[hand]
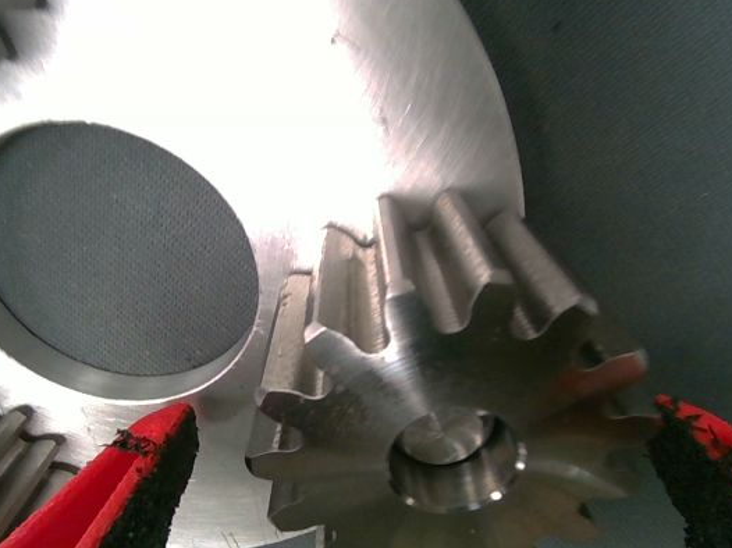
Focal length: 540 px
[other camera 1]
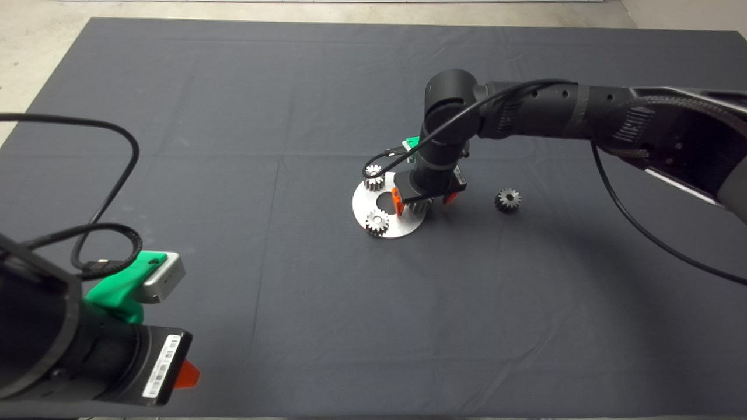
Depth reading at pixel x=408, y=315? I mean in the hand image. roughly 2.4 in
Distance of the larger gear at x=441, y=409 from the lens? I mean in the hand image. roughly 2.6 in
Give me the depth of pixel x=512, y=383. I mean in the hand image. roughly 2.5 in
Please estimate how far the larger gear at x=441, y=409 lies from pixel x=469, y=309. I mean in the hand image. roughly 0.6 in
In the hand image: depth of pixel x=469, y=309 roughly 2.4 in
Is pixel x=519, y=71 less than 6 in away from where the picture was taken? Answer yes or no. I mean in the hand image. yes
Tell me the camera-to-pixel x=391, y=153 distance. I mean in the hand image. roughly 3.1 in
